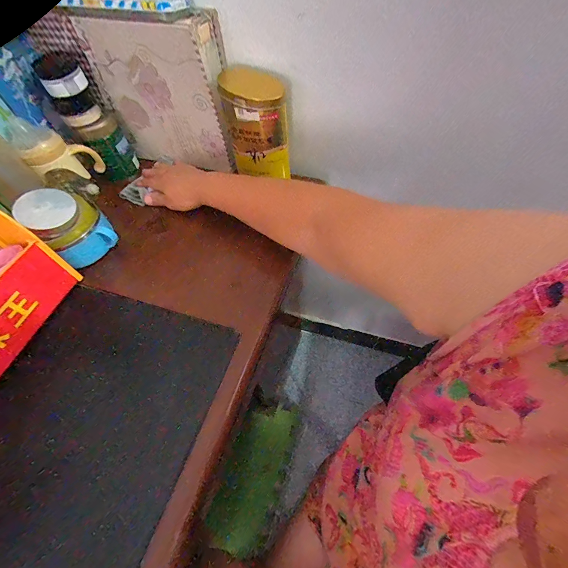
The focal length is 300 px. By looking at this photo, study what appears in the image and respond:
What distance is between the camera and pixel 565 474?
157mm

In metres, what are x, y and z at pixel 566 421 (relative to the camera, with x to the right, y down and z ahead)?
(0.152, 0.074, 0.154)

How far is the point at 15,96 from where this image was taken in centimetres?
47.5

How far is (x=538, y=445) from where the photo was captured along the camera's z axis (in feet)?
0.539

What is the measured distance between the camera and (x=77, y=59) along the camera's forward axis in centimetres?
49.2

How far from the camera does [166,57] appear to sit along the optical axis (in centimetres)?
44.3

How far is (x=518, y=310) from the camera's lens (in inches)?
6.48

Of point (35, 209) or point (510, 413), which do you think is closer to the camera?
point (510, 413)

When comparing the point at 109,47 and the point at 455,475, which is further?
the point at 109,47

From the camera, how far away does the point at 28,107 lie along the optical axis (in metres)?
0.488

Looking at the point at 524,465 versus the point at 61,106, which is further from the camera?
the point at 61,106

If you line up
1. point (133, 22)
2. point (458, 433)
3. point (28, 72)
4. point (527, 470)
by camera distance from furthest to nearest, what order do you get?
point (28, 72), point (133, 22), point (458, 433), point (527, 470)

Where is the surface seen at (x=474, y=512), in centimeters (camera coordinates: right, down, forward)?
(13.3, 15.8, 19.9)

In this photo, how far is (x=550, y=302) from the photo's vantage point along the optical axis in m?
0.153

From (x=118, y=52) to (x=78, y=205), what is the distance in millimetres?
230

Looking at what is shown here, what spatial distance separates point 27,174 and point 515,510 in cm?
69.4

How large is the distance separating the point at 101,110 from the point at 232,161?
9.02 inches

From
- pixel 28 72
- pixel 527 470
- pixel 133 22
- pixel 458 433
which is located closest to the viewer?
pixel 527 470

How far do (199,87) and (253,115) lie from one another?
3.66 inches

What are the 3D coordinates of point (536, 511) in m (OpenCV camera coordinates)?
(0.151, 0.135, 0.169)

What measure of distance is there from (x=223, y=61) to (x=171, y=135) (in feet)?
0.501

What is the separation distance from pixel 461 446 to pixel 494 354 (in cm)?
8.1

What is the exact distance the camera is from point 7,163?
467mm
